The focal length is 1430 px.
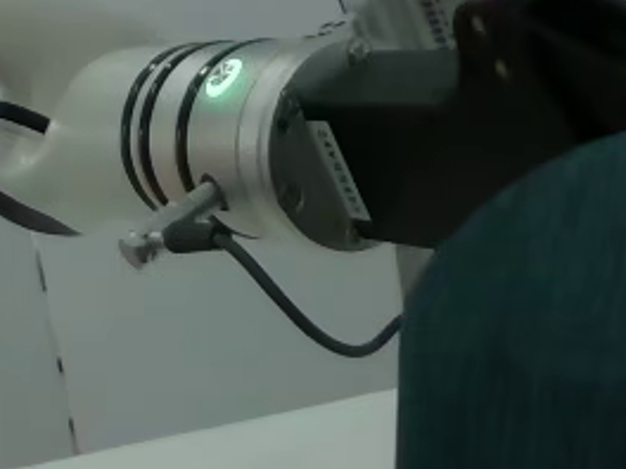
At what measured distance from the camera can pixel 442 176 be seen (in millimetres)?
386

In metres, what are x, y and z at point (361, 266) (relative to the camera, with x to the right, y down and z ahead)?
(0.052, 0.035, 1.560)

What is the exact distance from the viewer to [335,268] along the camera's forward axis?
5.129 feet

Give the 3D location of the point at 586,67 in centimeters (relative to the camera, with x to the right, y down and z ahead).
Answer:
(6.1, -3.7, 33.5)

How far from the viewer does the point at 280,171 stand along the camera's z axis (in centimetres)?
41.1

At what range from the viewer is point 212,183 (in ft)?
1.40

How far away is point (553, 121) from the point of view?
0.34 m

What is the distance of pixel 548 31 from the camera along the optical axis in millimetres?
339

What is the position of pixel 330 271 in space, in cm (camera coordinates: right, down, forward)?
(1.9, 4.0, 156.5)

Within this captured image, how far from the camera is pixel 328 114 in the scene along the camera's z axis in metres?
0.41

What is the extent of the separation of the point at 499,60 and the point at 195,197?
4.57 inches

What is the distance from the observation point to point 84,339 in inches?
62.62

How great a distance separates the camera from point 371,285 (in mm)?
1563
